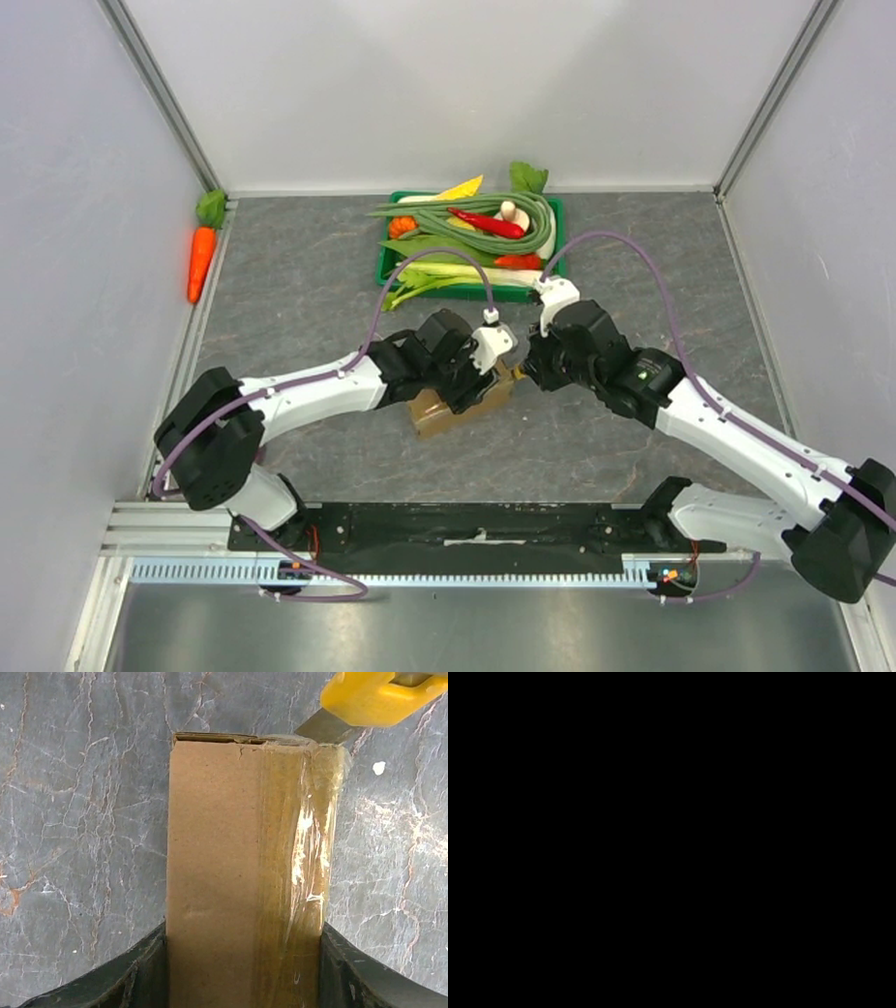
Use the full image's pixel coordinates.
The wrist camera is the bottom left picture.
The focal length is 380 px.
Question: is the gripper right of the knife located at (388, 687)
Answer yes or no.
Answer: No

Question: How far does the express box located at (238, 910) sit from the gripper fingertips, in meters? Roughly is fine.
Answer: 0.03 m

